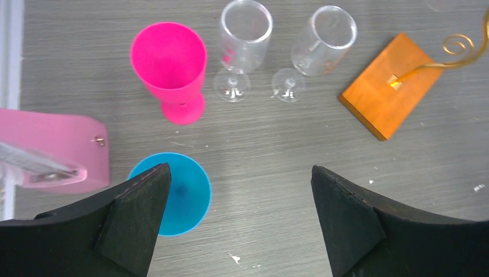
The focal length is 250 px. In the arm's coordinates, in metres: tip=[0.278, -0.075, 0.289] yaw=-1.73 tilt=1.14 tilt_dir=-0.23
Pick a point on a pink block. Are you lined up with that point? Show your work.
Pink block: pixel (52, 150)
Going straight down, the gripper lands at: (217, 192)
Gap right in the picture ~ -0.189 m
Gap up in the picture ~ 0.037 m
Picture right, in the arm's axes = (cos(yaw), sin(yaw)) = (cos(-1.73), sin(-1.73)) = (-0.159, -0.987)
Picture up, in the arm's axes = (-sin(yaw), cos(yaw)) = (0.987, -0.159)
Move = gap right * picture right + gap up * picture up = -0.189 * (-0.159, -0.987) + 0.037 * (0.987, -0.159) = (0.067, 0.181) m
Goal = tip + move = (0.278, -0.075) + (0.067, 0.181) = (0.345, 0.106) m
Length of the move = sqrt(0.067**2 + 0.181**2) = 0.193 m
Lined up (within 0.02 m)? 0.193 >= 0.02, so no
